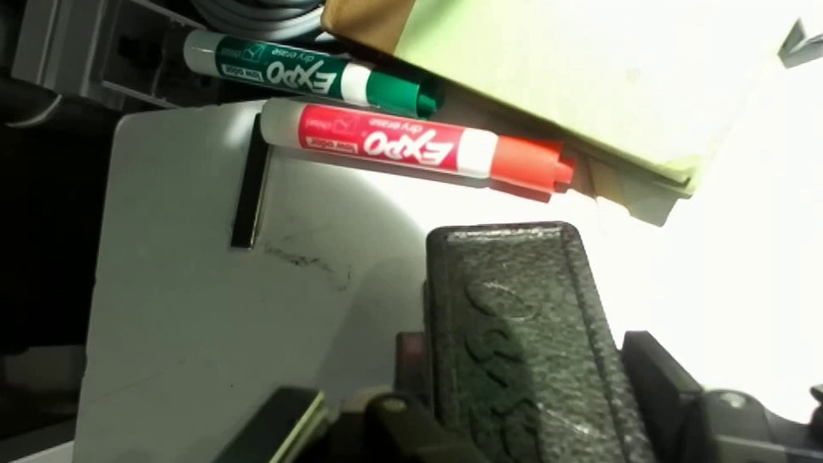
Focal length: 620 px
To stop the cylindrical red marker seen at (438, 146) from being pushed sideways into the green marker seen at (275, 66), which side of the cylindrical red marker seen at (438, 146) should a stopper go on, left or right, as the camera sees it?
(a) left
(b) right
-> (a) left
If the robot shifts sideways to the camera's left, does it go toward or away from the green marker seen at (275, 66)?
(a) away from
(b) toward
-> (b) toward
